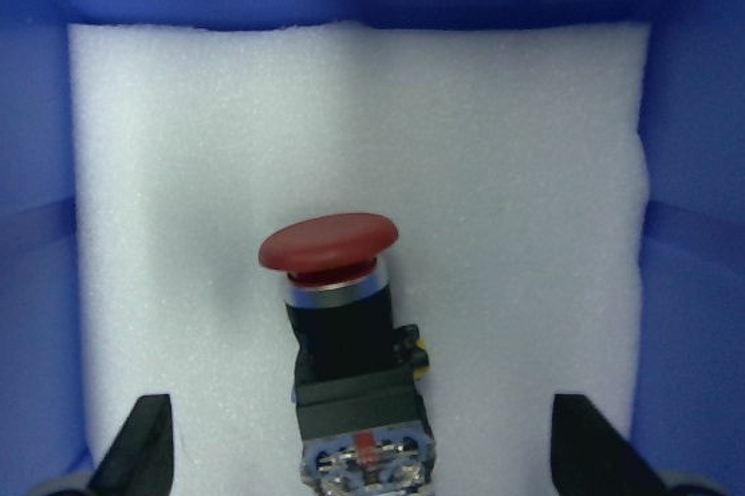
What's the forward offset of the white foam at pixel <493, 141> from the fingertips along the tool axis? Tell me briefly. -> Close to 33mm.
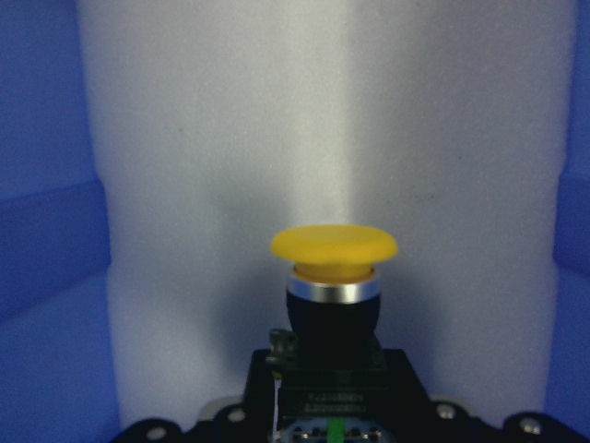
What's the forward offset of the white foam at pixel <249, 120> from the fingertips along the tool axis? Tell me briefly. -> Close to 14mm.
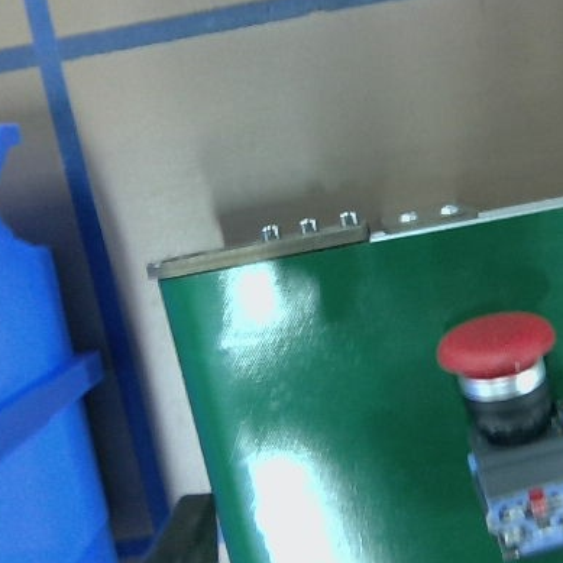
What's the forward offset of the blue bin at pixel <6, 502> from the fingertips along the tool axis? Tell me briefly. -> Close to 77mm.
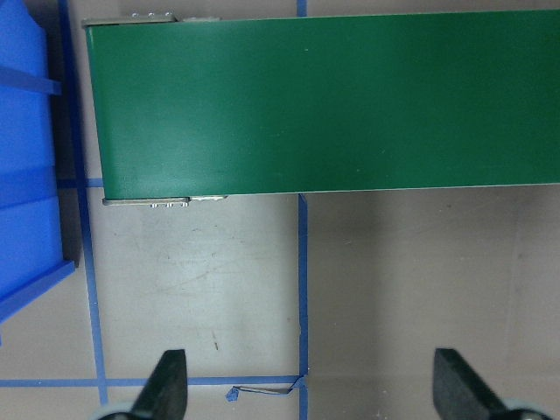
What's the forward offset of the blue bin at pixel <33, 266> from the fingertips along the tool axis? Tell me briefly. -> Close to 228mm.
